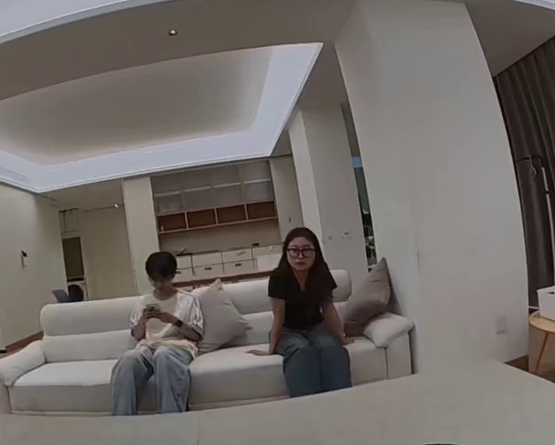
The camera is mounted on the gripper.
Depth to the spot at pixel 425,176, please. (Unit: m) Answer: 2.143
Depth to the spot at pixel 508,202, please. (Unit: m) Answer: 2.213
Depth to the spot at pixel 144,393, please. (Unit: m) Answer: 1.906
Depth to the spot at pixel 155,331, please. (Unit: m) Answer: 2.324
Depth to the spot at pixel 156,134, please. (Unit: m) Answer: 5.041
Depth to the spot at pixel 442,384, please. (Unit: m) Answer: 1.179
